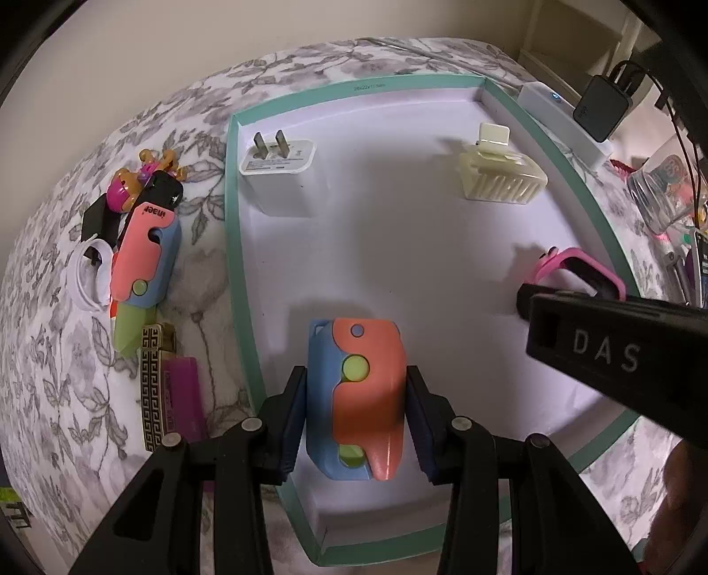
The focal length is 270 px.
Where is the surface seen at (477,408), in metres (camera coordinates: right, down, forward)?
(0.064, 0.053, 0.122)

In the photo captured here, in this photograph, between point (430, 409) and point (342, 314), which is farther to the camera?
point (342, 314)

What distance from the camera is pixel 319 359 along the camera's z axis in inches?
4.12

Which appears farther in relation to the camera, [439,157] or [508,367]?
[439,157]

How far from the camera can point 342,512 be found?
0.366ft

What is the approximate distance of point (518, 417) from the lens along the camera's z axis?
0.388 feet

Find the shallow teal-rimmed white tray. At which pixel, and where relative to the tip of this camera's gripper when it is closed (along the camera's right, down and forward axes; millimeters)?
(241, 266), offset (-58, -55, 3)

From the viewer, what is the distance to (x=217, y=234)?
0.543 feet

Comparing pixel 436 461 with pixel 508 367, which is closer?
pixel 436 461

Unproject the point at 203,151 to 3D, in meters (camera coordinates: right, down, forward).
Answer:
(-0.138, -0.141, 0.194)

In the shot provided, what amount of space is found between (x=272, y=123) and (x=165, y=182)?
0.327ft

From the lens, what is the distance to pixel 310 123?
188 millimetres

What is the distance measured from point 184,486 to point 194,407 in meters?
0.089

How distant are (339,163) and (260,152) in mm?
63

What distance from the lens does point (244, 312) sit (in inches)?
4.82

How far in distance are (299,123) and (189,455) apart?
9.24 inches

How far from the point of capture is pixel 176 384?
129 mm

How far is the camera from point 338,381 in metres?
0.101
